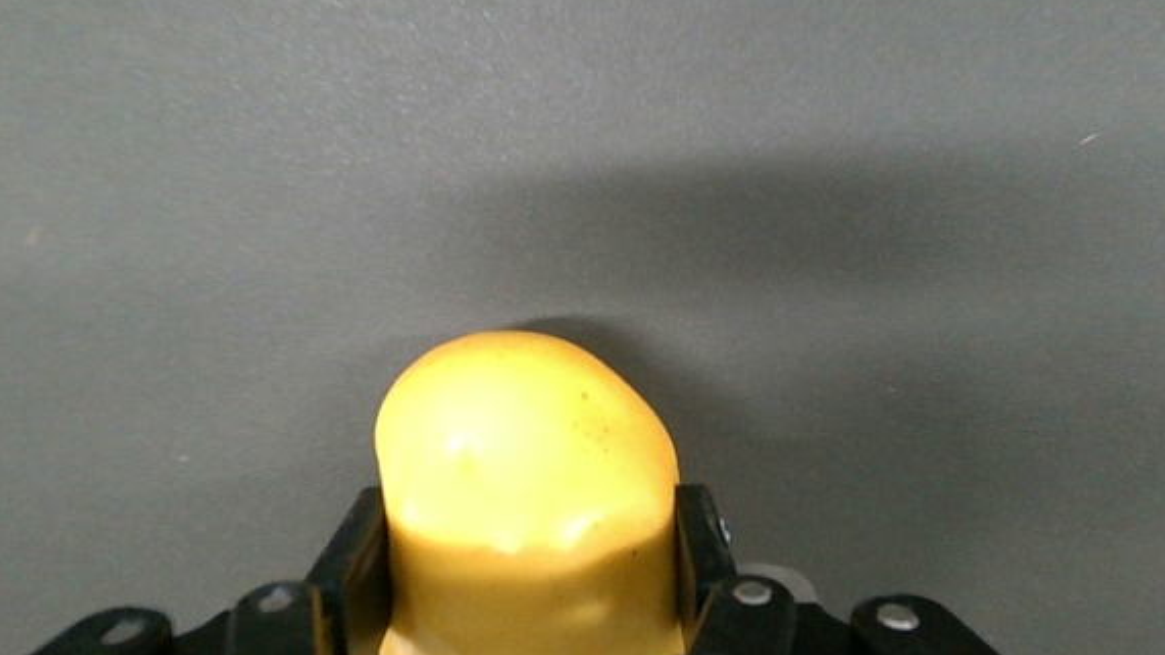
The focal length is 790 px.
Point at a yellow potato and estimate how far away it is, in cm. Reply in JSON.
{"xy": [529, 468], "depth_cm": 13.6}
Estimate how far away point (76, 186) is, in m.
0.171
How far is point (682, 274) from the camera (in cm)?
17.0
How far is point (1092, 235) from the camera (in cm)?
16.5
